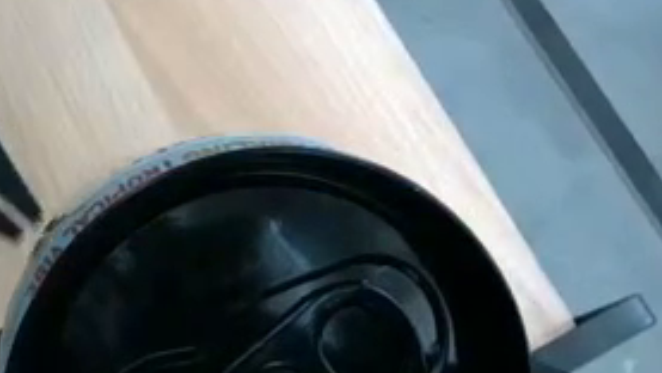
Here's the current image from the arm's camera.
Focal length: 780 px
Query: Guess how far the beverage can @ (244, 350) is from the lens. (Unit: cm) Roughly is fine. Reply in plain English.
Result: Relative to the camera, the beverage can @ (244, 350) sits at a depth of 8 centimeters.
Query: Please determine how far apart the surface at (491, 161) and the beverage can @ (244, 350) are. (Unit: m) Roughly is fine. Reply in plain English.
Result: As the crow flies, the surface at (491, 161) to the beverage can @ (244, 350) is 1.57 meters.
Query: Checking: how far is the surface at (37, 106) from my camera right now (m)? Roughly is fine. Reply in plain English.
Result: The camera sees the surface at (37, 106) at a depth of 0.26 meters.
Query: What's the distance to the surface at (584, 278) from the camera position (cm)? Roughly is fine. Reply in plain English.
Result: The surface at (584, 278) lies at roughly 158 centimeters from the camera.
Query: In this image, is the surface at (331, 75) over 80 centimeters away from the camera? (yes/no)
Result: no
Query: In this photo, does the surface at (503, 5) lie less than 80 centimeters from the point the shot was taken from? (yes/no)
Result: no
